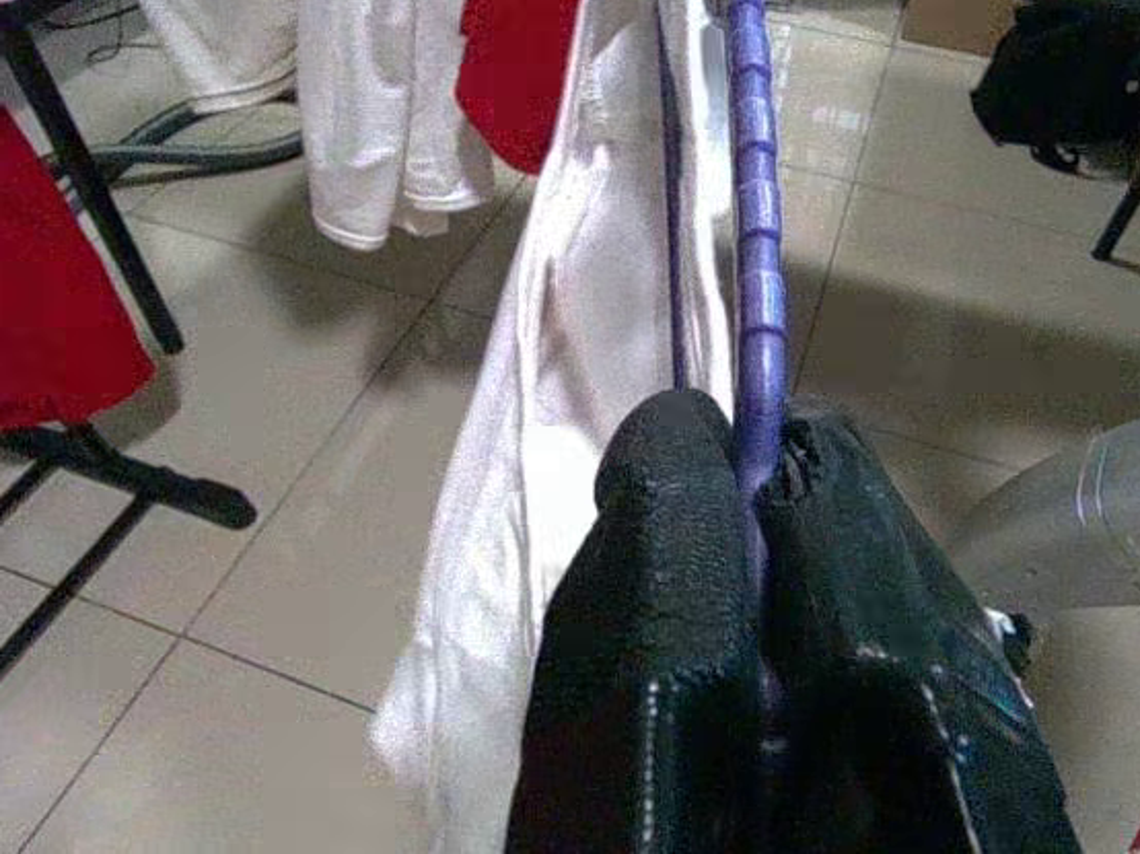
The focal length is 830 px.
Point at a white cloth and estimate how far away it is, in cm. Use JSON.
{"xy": [396, 155], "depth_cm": 64.7}
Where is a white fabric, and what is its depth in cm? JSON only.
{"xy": [579, 350], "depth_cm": 16.6}
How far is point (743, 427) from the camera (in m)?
0.079
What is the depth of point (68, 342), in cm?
80.0
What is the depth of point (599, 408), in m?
0.160
